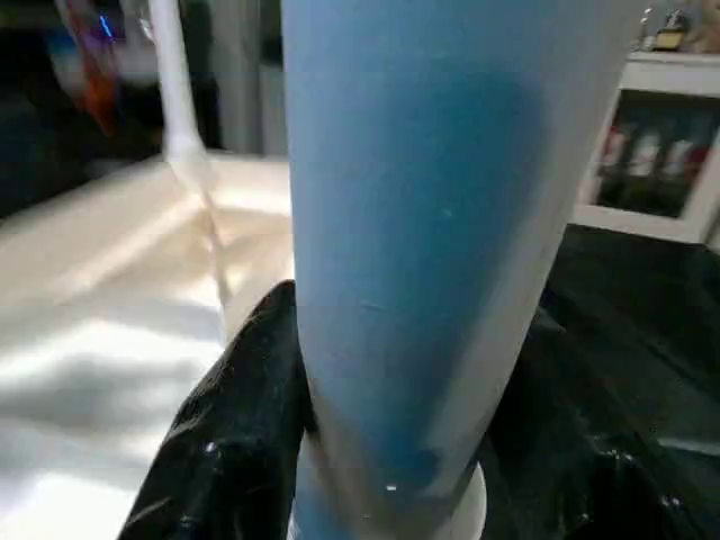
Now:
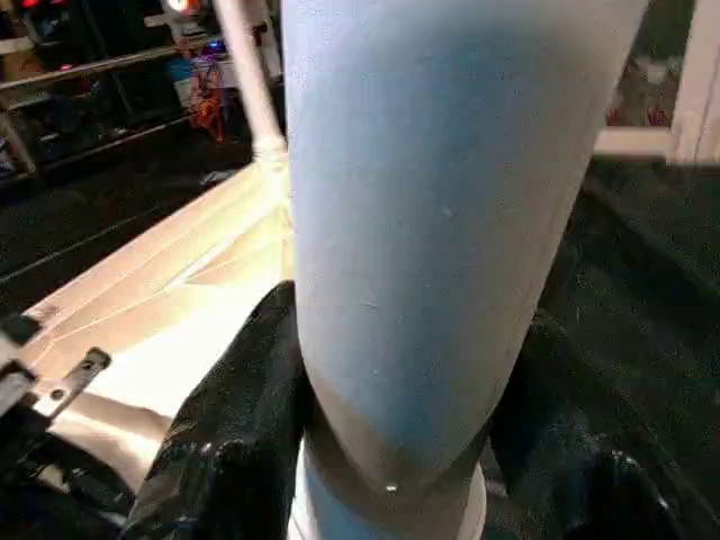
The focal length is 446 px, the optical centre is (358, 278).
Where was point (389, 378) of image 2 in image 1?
moved
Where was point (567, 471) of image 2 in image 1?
on the gripper
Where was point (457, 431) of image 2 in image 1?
on the gripper
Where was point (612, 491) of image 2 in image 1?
on the gripper
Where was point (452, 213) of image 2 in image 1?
moved
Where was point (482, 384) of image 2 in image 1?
on the gripper
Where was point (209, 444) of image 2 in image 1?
on the gripper
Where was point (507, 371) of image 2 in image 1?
on the gripper
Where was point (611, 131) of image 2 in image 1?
hidden
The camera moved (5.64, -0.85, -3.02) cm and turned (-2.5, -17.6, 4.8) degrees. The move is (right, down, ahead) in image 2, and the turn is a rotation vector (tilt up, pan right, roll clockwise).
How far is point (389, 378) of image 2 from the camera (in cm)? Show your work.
Match in image 1: it moved, so can't triangulate
Estimated depth ≈ 6.1 cm
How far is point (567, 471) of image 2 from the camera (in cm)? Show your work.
Match in image 1: it moves with the camera, so can't triangulate
Estimated depth ≈ 5.9 cm
